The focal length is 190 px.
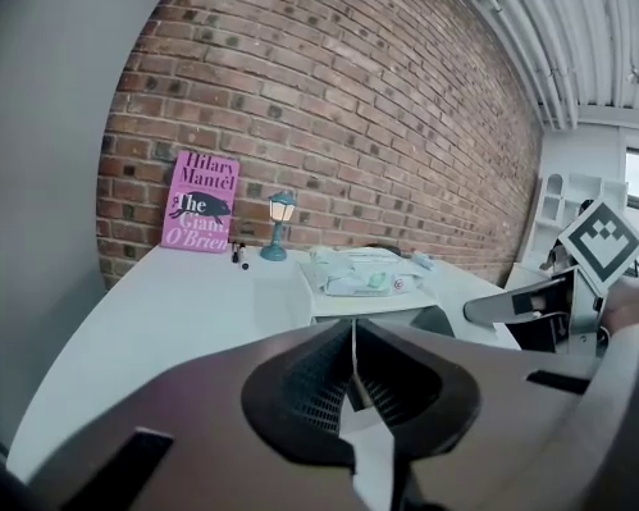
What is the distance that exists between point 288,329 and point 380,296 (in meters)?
0.152

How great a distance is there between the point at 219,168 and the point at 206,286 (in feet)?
0.981

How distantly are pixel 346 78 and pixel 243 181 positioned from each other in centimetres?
46.8

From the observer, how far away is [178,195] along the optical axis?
41.9 centimetres

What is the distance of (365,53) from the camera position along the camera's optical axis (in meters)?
0.445

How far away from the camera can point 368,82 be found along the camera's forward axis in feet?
1.630

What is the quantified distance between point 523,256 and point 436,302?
2.478 metres

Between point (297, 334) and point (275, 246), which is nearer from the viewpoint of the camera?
point (297, 334)

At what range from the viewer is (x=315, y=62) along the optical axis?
42.7cm

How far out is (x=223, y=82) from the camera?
1.268 feet

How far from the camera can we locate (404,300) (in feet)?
0.973

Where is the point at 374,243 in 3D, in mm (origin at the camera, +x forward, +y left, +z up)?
(765, -222, 45)

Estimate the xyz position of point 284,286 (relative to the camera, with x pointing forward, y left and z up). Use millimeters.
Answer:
(418, 74, -65)

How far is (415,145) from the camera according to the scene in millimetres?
655

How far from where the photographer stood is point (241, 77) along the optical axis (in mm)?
395

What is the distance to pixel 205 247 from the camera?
46.0 centimetres

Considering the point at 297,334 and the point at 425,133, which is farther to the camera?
the point at 425,133

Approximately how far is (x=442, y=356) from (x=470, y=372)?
1.3 cm

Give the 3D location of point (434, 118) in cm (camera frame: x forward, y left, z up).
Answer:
(63.3, -49.9, 60.5)

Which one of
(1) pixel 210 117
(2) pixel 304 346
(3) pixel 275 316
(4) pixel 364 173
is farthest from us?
(4) pixel 364 173

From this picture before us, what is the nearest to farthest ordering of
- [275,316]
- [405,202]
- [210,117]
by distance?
[275,316]
[210,117]
[405,202]

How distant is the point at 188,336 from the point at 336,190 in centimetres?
55.5
